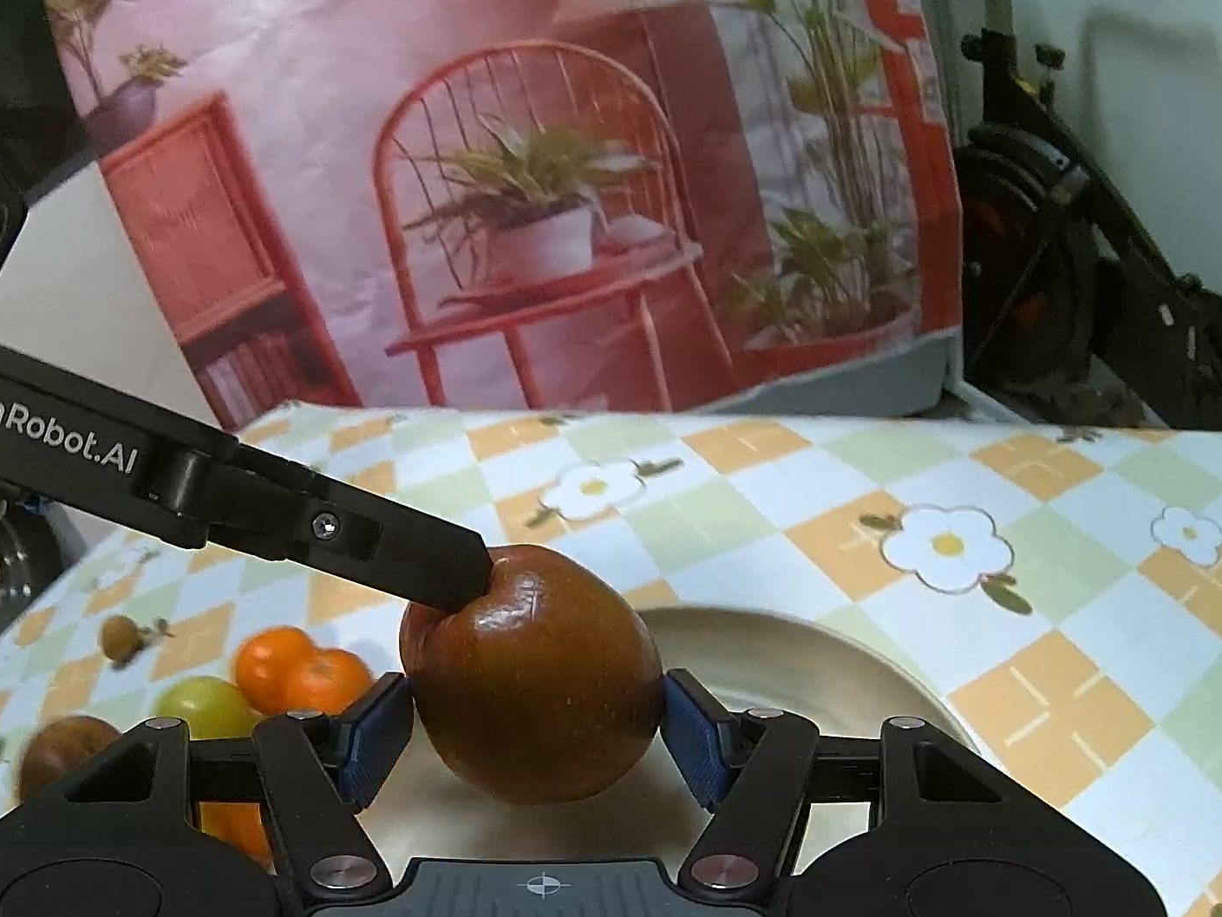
To centre the cream plate at pixel <816, 662> in the next shot, should the wrist yaw left or right? -> Right
Should the camera swing right or left to bring the green fruit at pixel <205, 704> toward the centre of the view? -> Left
Trimming the picture from its right side, which would disappear sooner: the green fruit at pixel <205, 704> or the dark red apple? -> The dark red apple
With the camera held level facing south, which way from centre lies the cream plate at pixel <816, 662>, west or east? -> West
